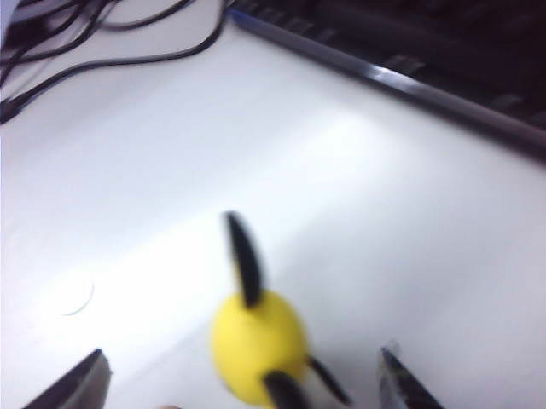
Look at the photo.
Estimate how much forward motion is left before the fingertips draw even with the doll at (257, 342).

about 12 millimeters

What left-right shift would put the TCP in line with the doll at (257, 342)?

3 millimeters right

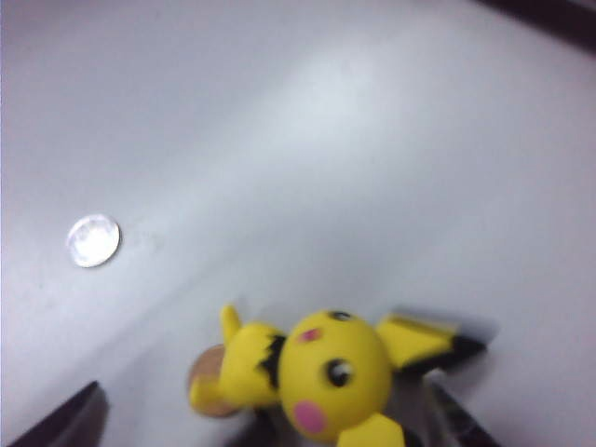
Estimate how much forward motion is left before the fingertips draw even with the brass-coloured coin at (208, 363).

about 25 millimeters

What left-right shift would put the TCP in line with the yellow doll at (321, 373)?

13 millimeters right

